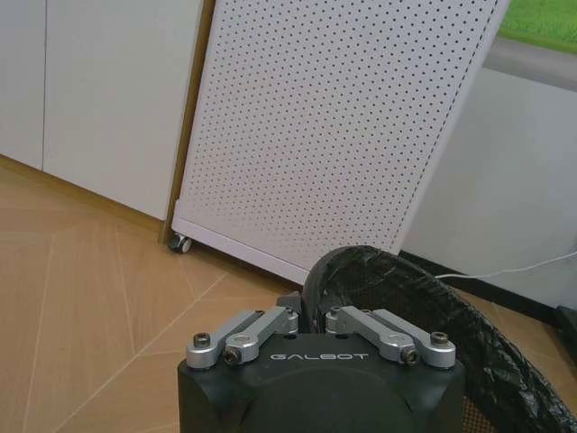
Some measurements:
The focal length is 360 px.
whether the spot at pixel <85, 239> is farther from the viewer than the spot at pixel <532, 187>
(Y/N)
N.
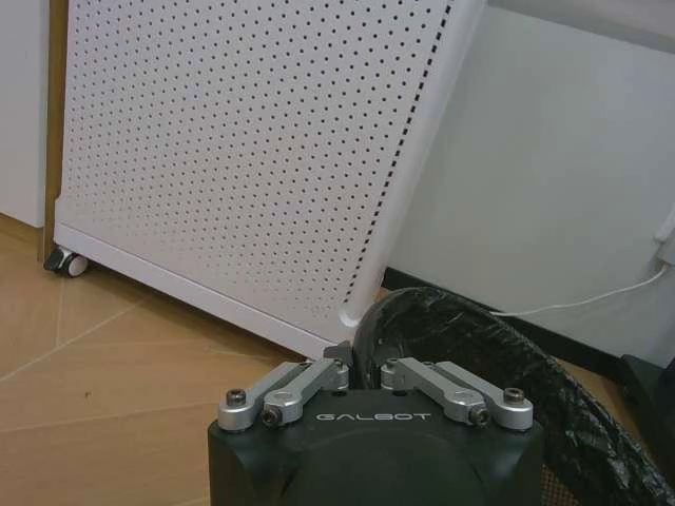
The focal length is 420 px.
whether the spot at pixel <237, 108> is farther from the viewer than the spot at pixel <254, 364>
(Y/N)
N.
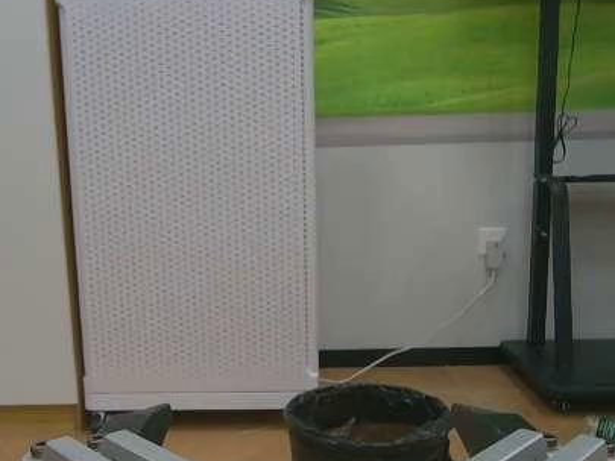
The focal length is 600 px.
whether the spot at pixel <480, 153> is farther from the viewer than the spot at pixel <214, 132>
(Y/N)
Y.
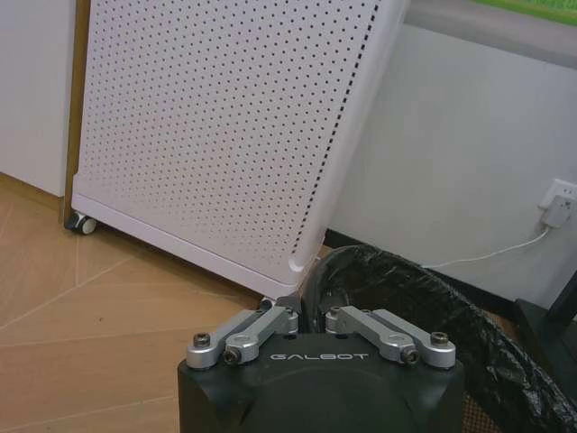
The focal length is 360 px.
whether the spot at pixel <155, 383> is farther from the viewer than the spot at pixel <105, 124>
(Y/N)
N.
